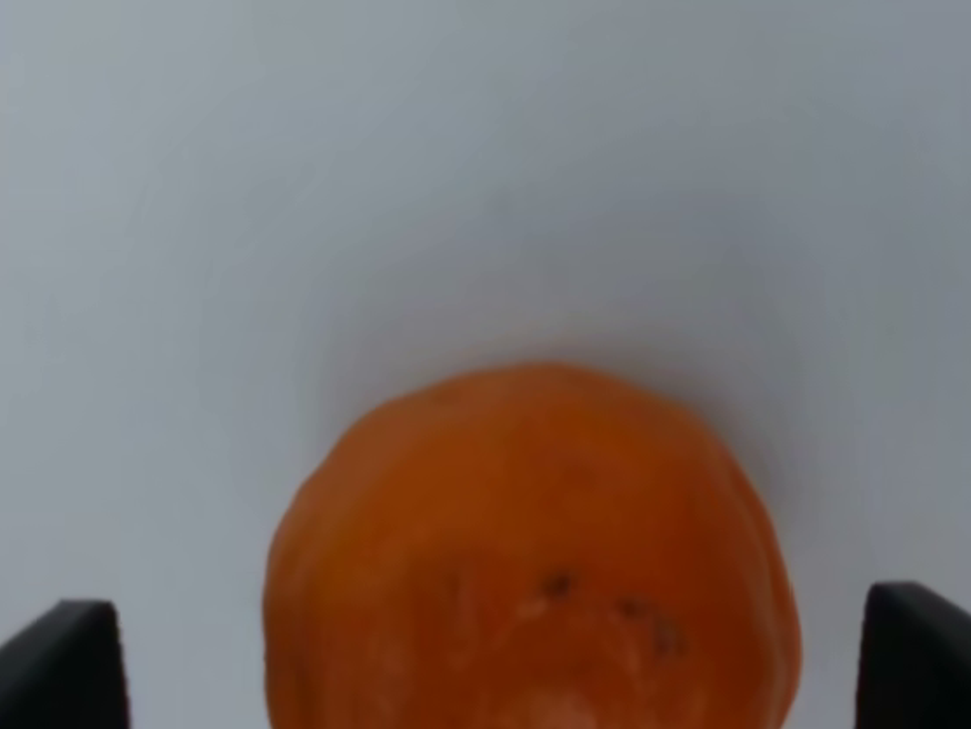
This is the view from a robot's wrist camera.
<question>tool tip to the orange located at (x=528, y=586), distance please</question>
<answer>approximately 0.8 centimetres</answer>
